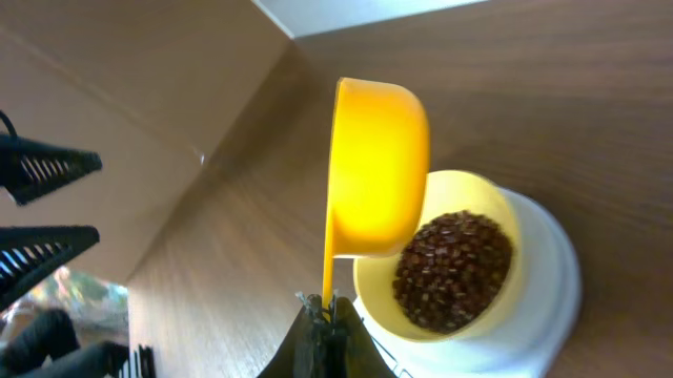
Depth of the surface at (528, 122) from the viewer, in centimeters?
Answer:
Its depth is about 32 cm.
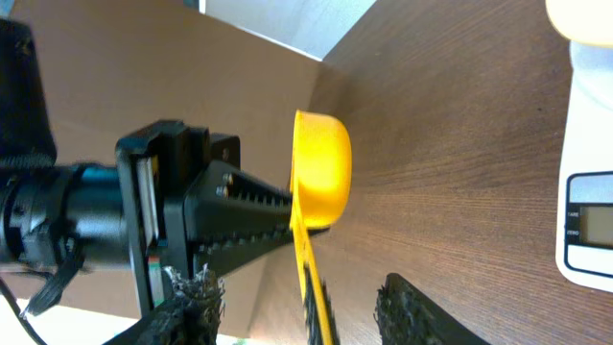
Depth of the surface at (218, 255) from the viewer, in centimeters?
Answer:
Its depth is about 16 cm.
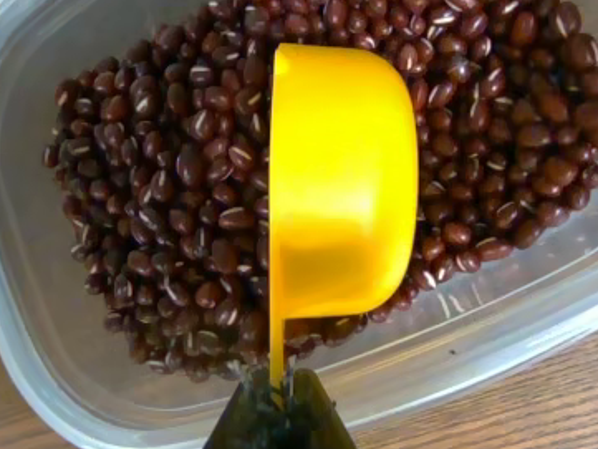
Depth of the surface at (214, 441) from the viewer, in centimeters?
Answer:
Its depth is about 7 cm.
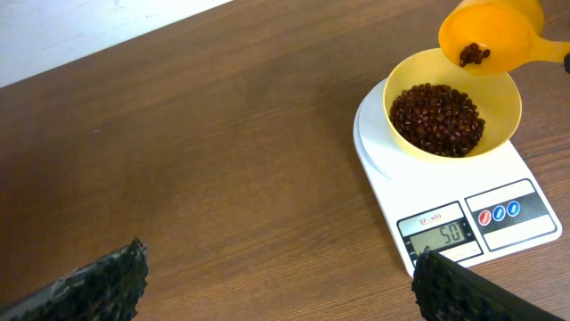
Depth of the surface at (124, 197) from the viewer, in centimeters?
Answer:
Its depth is about 39 cm.
